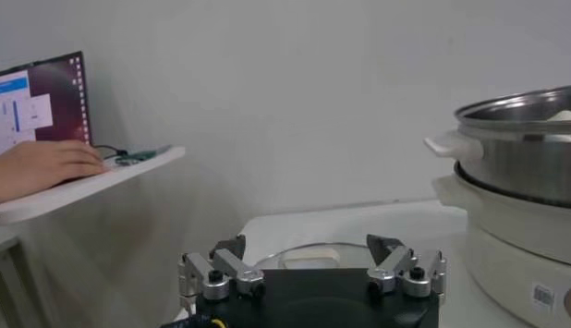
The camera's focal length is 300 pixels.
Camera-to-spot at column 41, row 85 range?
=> The camera is 29.0 inches from the spot at column 41, row 85.
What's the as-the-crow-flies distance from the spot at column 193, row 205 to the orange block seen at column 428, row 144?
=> I don't see an orange block.
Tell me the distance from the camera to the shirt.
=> No shirt in view, so I can't say.
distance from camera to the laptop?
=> That's 29.0 inches.
